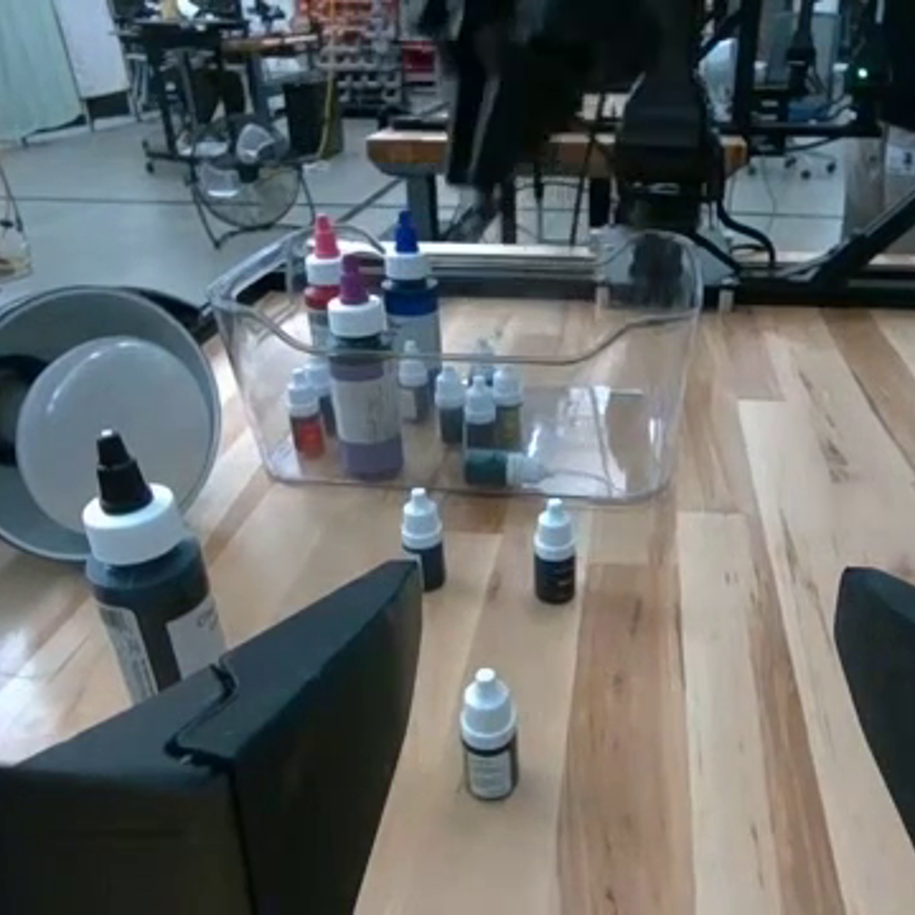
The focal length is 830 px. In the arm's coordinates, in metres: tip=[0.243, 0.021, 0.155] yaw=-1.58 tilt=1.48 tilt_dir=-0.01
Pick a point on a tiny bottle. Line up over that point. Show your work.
Tiny bottle: at (489, 700)
Spot straight below the gripper: below the image
Error right in the image ≈ -0.038 m
Error up in the image ≈ 0.115 m
Image right, in the arm's axes = (cos(yaw), sin(yaw)) = (cos(-1.58), sin(-1.58)) = (-0.009, -1.000)
Image up, in the arm's axes = (-sin(yaw), cos(yaw)) = (1.000, -0.009)
Move = error right · image right + error up · image up = -0.038 · (-0.009, -1.000) + 0.115 · (1.000, -0.009) = (0.115, 0.037) m
Target = tip + move = (0.243, 0.021) + (0.115, 0.037) = (0.358, 0.058) m
Distance to move = √(0.115² + 0.037²) = 0.121 m
Lined up already (within 0.02 m)? 0.121 ≥ 0.02, so no
